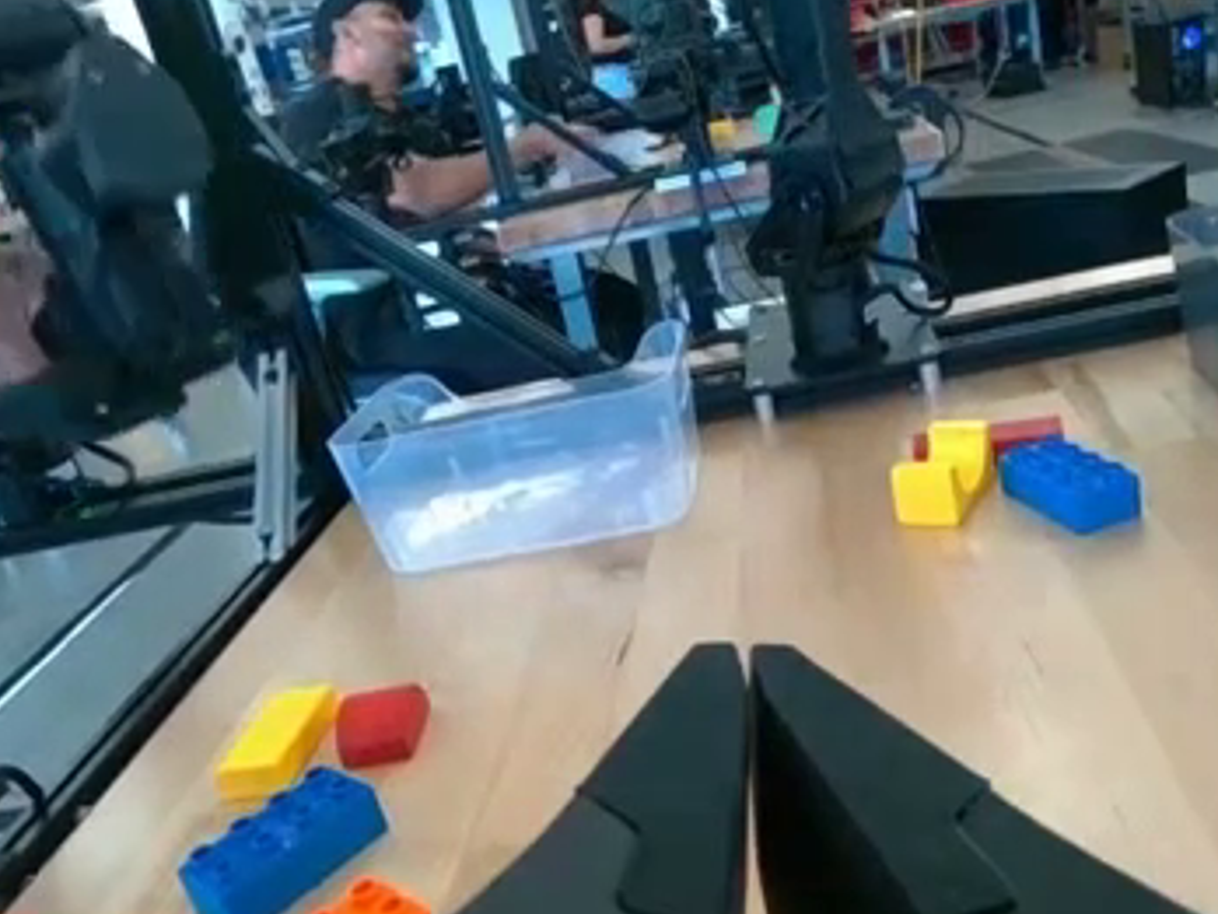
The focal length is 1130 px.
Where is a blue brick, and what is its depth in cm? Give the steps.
Pixel: (285, 845)
Endpoints: (257, 814), (311, 887)
Size in pixels = sqrt((311 - 257)^2 + (887 - 814)^2) = 91 px
Physical size: about 3.2 cm
Depth = focal length * physical size / size in pixels = 1130 * 3.2 / 91 = 39.7 cm
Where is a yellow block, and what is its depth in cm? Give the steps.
Pixel: (292, 719)
Endpoints: (238, 800), (314, 686)
Size in pixels = sqrt((314 - 238)^2 + (800 - 686)^2) = 137 px
Physical size: about 5.6 cm
Depth = focal length * physical size / size in pixels = 1130 * 5.6 / 137 = 46.2 cm
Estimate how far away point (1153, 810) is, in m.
0.329
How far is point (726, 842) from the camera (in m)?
0.068
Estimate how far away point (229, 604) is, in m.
0.643
